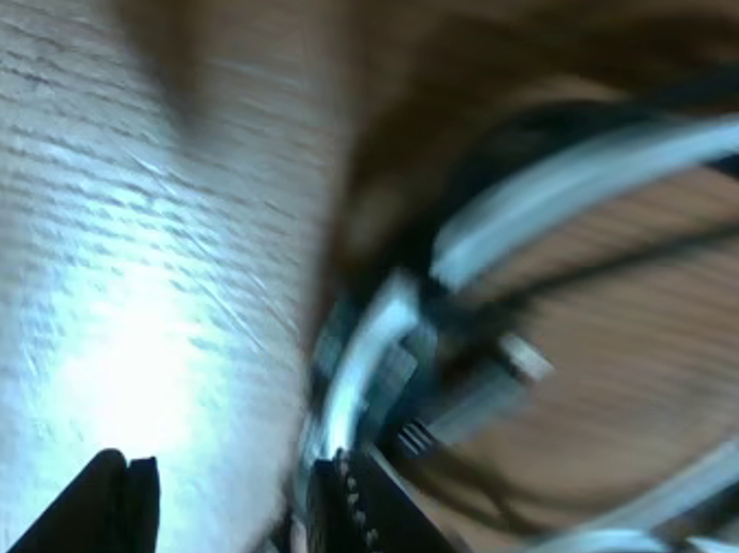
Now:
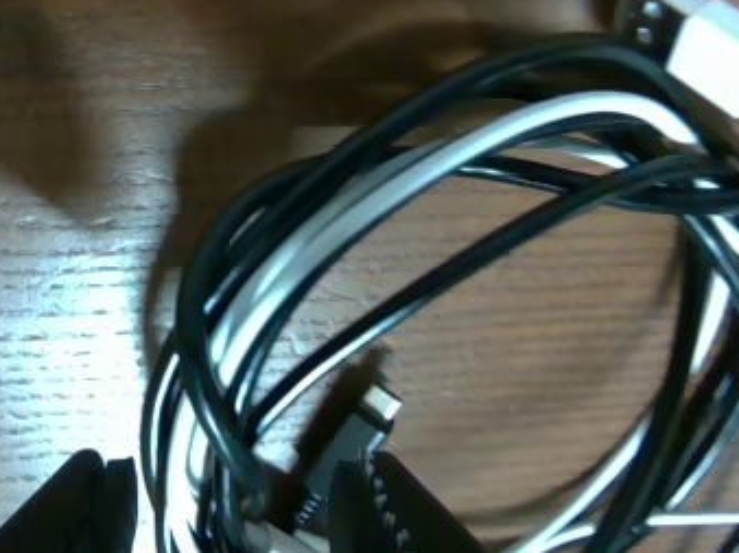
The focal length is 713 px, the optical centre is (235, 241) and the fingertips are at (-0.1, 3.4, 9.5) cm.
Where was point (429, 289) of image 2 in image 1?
[610, 267]
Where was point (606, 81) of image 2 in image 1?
out of view
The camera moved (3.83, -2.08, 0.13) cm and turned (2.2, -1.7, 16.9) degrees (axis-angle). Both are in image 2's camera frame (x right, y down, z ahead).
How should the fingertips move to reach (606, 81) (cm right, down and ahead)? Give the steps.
Match in image 1: out of view, so can't triangulate
Depth by eye ≈ 11.4 cm
Right of the camera = (x - centre x) · depth / focal length = (606 - 235) · 11.4 / 713 = 5.9 cm
Down from the camera = (y - centre y) · depth / focal length = (81 - 241) · 11.4 / 713 = -2.6 cm
From the fingertips = (right, down, depth) - fingertips = (5.9, -2.6, 11.4) - (-0.1, 3.4, 9.5) = (6.0, -6.0, 1.9) cm
Between the fingers? no
